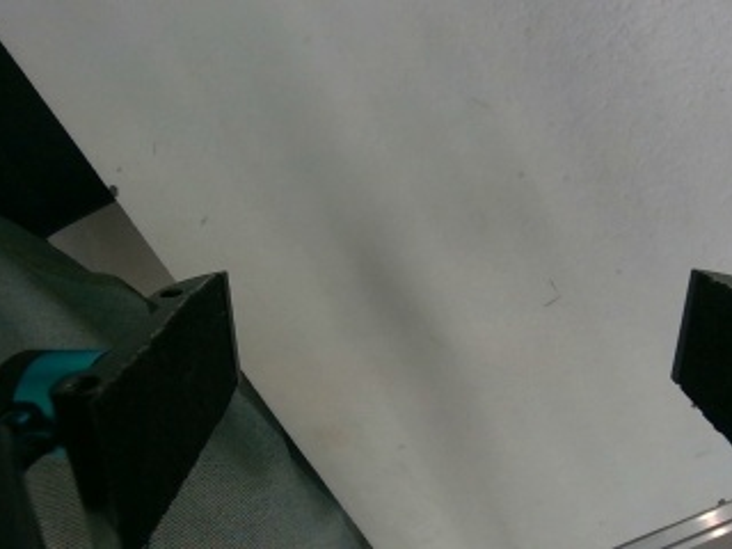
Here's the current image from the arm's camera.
Question: At what distance from the camera does the surface at (197, 140) appear in m? Round it.
Answer: 0.14 metres

Question: How far is the surface at (408, 403) from where the picture was taken in m? Round it.
Answer: 0.16 metres

Question: From where the camera stands, is the surface at (563, 504) or the surface at (53, 65) closer?
Answer: the surface at (53, 65)

Question: How far off is the surface at (595, 341) from the surface at (472, 396) in m? Round it.
Answer: 0.04 metres

Question: What's the straight distance from the surface at (197, 140) over to the surface at (53, 65) in m? Round it.
Answer: 0.04 metres

Question: What's the distance between the surface at (408, 403) and the surface at (557, 470) in m? Round it.
Answer: 0.06 metres

Question: How far off is the surface at (557, 470) from whoever took this picture in m? Round it.
Answer: 0.17 metres

Question: what is distance of the surface at (595, 341) to the camera
[m] Round it.
Answer: 0.15 metres

